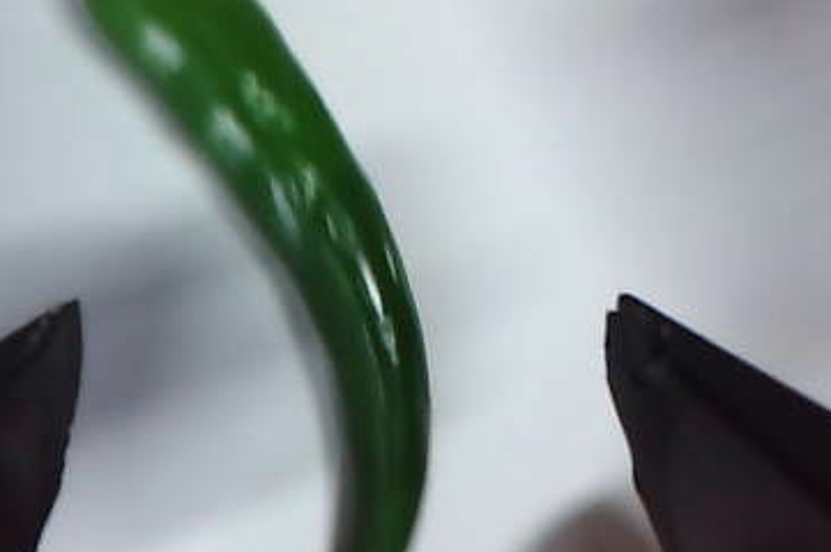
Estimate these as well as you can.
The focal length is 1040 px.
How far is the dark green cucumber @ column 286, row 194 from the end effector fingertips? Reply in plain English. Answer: Straight-line range from the fingertips to the dark green cucumber @ column 286, row 194: 3.3 inches.
